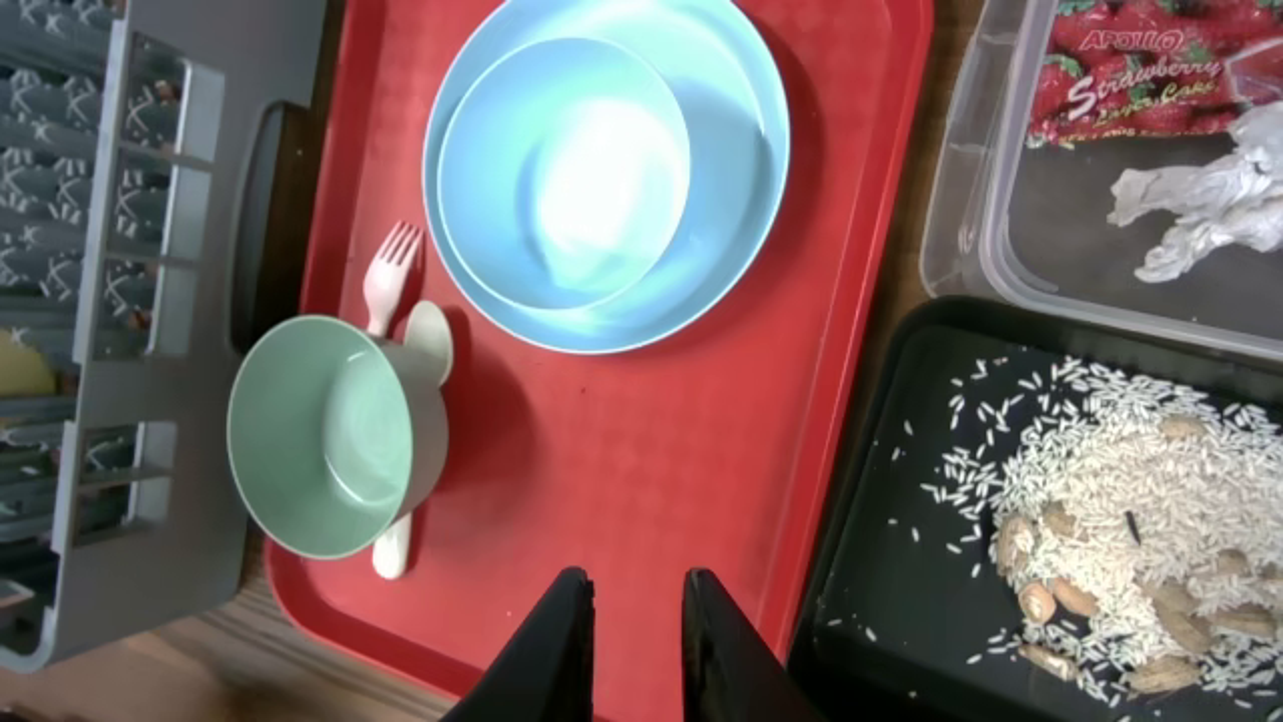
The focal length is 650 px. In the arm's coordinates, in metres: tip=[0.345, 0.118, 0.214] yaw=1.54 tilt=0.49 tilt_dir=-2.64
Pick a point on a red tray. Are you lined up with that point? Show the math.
Red tray: pixel (638, 468)
Where the gripper would land: (759, 429)
Error right in the image: about -0.059 m
Error up in the image: about -0.022 m
Image right, in the arm's axes = (cos(yaw), sin(yaw)) = (cos(1.54), sin(1.54)) = (0.031, 1.000)
Image up, in the arm's axes = (-sin(yaw), cos(yaw)) = (-1.000, 0.031)
Move = error right * image right + error up * image up = -0.059 * (0.031, 1.000) + (-0.022) * (-1.000, 0.031) = (0.020, -0.060) m
Target = tip + move = (0.345, 0.118) + (0.020, -0.060) = (0.365, 0.058) m
Length of the move = sqrt(0.020^2 + (-0.060)^2) = 0.063 m
Lined up (within 0.02 m)? 0.063 >= 0.02, so no
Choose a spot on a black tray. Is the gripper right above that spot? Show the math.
Black tray: pixel (893, 584)
Where the gripper would land: (759, 429)
Error right in the image: about 0.060 m
Error up in the image: about -0.068 m
Image right, in the arm's axes = (cos(yaw), sin(yaw)) = (cos(1.54), sin(1.54)) = (0.031, 1.000)
Image up, in the arm's axes = (-sin(yaw), cos(yaw)) = (-1.000, 0.031)
Move = error right * image right + error up * image up = 0.060 * (0.031, 1.000) + (-0.068) * (-1.000, 0.031) = (0.070, 0.058) m
Target = tip + move = (0.345, 0.118) + (0.070, 0.058) = (0.415, 0.176) m
Length of the move = sqrt(0.070^2 + 0.058^2) = 0.091 m
Lined up (within 0.02 m)? 0.091 >= 0.02, so no
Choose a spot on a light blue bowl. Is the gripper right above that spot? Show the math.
Light blue bowl: pixel (564, 171)
Where the gripper would land: (759, 429)
Error right in the image: about -0.098 m
Error up in the image: about 0.127 m
Image right, in the arm's axes = (cos(yaw), sin(yaw)) = (cos(1.54), sin(1.54)) = (0.031, 1.000)
Image up, in the arm's axes = (-sin(yaw), cos(yaw)) = (-1.000, 0.031)
Move = error right * image right + error up * image up = -0.098 * (0.031, 1.000) + 0.127 * (-1.000, 0.031) = (-0.130, -0.094) m
Target = tip + move = (0.345, 0.118) + (-0.130, -0.094) = (0.215, 0.024) m
Length of the move = sqrt((-0.130)^2 + (-0.094)^2) = 0.160 m
Lined up (within 0.02 m)? 0.160 >= 0.02, so no
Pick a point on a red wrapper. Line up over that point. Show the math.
Red wrapper: pixel (1159, 67)
Where the gripper would land: (759, 429)
Error right in the image: about 0.151 m
Error up in the image: about 0.145 m
Image right, in the arm's axes = (cos(yaw), sin(yaw)) = (cos(1.54), sin(1.54)) = (0.031, 1.000)
Image up, in the arm's axes = (-sin(yaw), cos(yaw)) = (-1.000, 0.031)
Move = error right * image right + error up * image up = 0.151 * (0.031, 1.000) + 0.145 * (-1.000, 0.031) = (-0.140, 0.155) m
Target = tip + move = (0.345, 0.118) + (-0.140, 0.155) = (0.205, 0.273) m
Length of the move = sqrt((-0.140)^2 + 0.155^2) = 0.209 m
Lined up before moving (within 0.02 m)? 0.209 >= 0.02, so no
